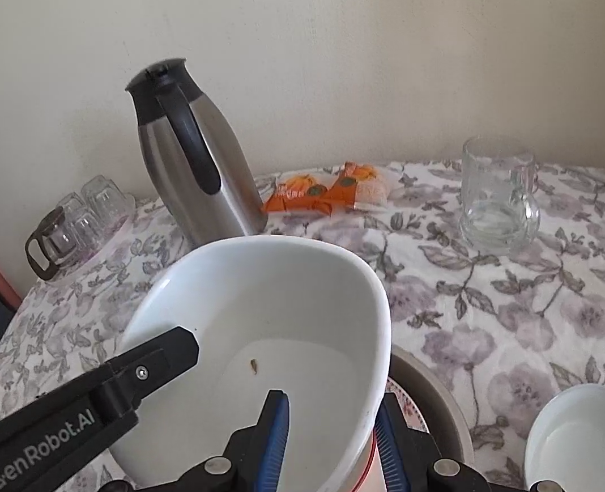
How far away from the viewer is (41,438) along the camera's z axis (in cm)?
4.7

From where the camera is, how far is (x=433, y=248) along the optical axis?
0.370m

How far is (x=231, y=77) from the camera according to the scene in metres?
0.540

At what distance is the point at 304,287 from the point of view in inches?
5.86

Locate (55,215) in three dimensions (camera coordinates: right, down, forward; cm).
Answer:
(-51.4, -8.8, 59.6)

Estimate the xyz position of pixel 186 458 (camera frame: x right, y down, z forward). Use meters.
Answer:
(-0.048, 0.082, 0.114)

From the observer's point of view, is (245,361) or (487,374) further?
(487,374)

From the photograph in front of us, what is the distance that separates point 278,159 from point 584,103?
0.558 metres

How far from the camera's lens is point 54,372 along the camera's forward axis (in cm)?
40.8

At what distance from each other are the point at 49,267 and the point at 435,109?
2.613 ft

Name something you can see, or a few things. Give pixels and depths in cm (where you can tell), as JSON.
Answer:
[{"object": "glass mug", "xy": [497, 199]}, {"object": "dull metal basin", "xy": [435, 403], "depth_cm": 20.4}, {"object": "tablecloth", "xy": [576, 306], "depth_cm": 26.6}, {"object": "large white bowl", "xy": [265, 363], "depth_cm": 16.1}, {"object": "small white bowl", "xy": [591, 454], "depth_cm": 15.6}]

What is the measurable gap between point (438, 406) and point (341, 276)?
13.9 centimetres

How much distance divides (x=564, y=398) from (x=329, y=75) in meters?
0.525

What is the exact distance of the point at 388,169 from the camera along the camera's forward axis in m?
0.534

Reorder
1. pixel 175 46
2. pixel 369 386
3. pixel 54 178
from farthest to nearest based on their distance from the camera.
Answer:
pixel 54 178 > pixel 175 46 > pixel 369 386

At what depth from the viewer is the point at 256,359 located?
163 mm

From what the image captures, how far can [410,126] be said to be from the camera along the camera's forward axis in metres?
0.538

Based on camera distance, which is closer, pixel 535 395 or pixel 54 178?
pixel 535 395
